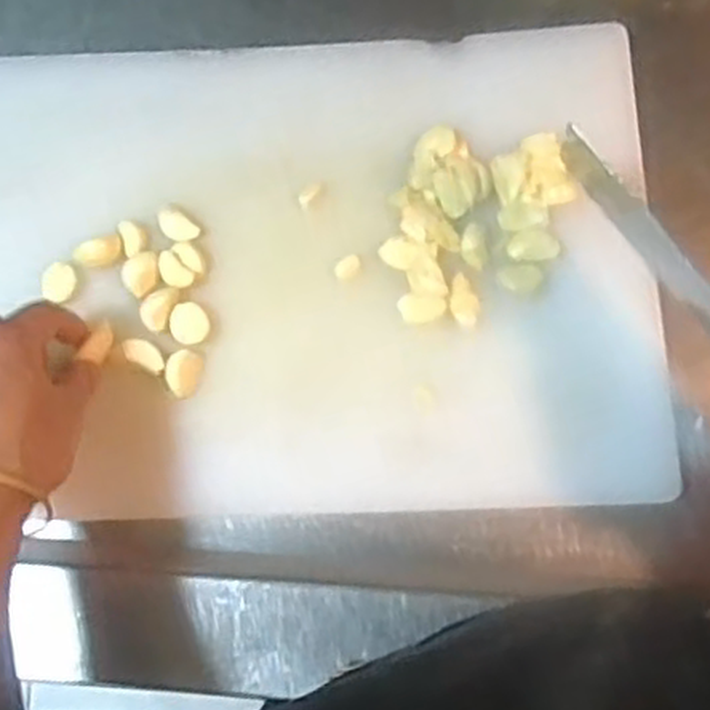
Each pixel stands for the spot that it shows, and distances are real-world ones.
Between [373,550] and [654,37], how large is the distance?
38.5 cm

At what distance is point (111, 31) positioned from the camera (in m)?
0.630

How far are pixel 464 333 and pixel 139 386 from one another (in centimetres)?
19.7

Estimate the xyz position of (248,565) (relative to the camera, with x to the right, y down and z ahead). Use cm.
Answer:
(-6.2, 12.3, 54.8)

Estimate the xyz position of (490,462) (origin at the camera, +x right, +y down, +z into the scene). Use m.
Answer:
(0.079, 0.063, 0.551)

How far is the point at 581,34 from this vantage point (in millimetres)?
594

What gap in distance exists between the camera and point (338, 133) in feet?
1.938

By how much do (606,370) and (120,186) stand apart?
32.4 centimetres

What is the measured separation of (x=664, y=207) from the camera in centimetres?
60.0

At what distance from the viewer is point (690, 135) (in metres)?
0.613

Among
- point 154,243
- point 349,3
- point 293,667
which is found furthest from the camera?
point 349,3

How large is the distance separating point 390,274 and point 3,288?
0.246 meters

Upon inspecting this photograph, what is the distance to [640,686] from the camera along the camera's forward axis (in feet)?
0.958

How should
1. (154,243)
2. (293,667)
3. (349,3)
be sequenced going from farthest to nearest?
1. (349,3)
2. (154,243)
3. (293,667)

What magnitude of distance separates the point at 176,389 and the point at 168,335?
0.034 m

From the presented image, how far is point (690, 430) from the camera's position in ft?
1.839

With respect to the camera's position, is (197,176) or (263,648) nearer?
(263,648)

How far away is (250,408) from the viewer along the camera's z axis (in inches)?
21.90

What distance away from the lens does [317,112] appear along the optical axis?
0.595 metres

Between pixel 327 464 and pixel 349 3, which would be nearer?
pixel 327 464

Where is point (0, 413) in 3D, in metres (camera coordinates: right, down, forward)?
(-0.174, 0.029, 0.452)

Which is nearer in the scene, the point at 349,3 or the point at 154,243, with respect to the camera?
the point at 154,243

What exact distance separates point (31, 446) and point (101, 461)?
8.9 cm
